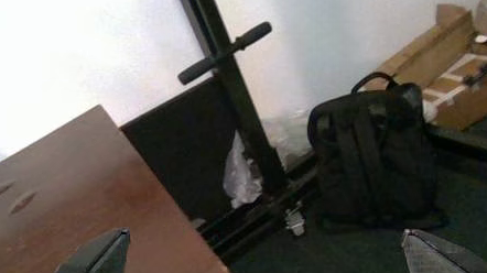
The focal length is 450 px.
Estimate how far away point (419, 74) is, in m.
1.232
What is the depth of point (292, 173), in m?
1.208
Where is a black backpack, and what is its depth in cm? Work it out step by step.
Location: (376, 170)
Opposite edges: (317, 162), (431, 146)
Apparent size = sqrt((431 - 317)^2 + (162 - 146)^2) = 115 px
Real size ≈ 26.0 cm
Depth = focal length * real size / apparent size = 450 * 26.0 / 115 = 101.7 cm
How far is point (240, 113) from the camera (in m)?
1.023
